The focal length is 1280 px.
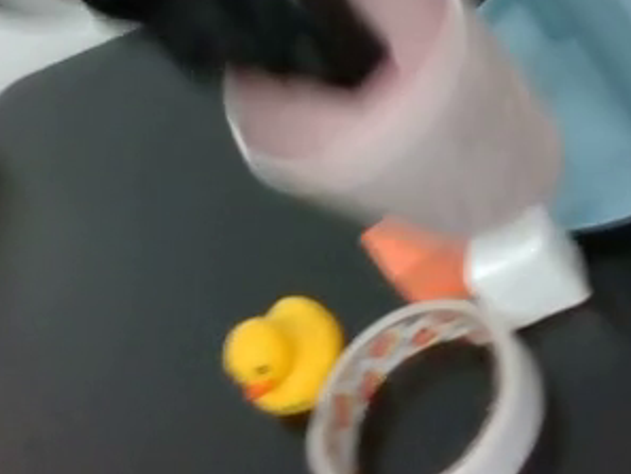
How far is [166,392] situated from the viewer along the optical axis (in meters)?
0.492

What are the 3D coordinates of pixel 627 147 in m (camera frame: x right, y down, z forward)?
(0.101, -0.029, 0.418)

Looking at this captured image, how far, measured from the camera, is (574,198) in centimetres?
41.8

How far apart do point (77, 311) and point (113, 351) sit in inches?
1.66

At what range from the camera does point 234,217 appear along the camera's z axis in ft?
1.743

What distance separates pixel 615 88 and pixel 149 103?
0.286 meters

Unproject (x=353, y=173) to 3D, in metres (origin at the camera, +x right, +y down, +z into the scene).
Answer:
(0.010, -0.016, 0.322)

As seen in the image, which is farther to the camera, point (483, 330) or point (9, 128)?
point (9, 128)

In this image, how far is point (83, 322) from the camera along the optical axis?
55.2 cm

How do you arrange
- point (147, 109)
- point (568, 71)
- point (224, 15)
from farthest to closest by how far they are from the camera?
point (147, 109) > point (568, 71) > point (224, 15)

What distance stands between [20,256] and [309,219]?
0.590ft

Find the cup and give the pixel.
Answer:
(411,107)

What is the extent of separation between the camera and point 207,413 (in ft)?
1.544

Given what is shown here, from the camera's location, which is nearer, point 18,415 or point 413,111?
point 413,111

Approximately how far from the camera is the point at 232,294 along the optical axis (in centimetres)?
50.3

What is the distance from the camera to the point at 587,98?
17.39 inches

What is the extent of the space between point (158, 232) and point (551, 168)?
23.8 centimetres

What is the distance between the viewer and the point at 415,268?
0.427 m
